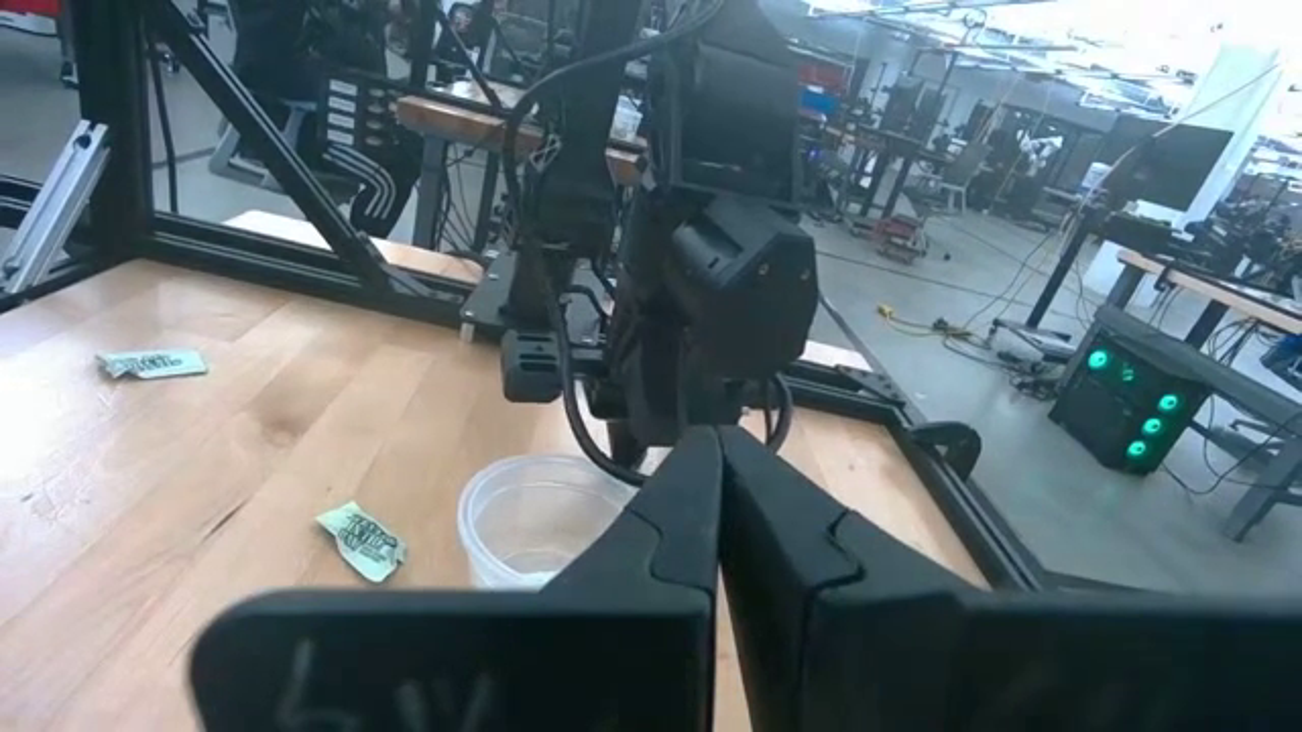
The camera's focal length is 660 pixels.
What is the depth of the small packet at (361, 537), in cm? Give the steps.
Physical span ≈ 2.5 cm
Edges: (343, 556), (377, 522)
Span in pixels = sqrt((377 - 343)^2 + (556 - 522)^2) = 48 px
Depth = focal length * physical span / span in pixels = 660 * 2.5 / 48 = 34.4 cm
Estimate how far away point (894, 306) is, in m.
4.030
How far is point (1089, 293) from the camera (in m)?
3.908
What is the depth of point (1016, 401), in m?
3.452
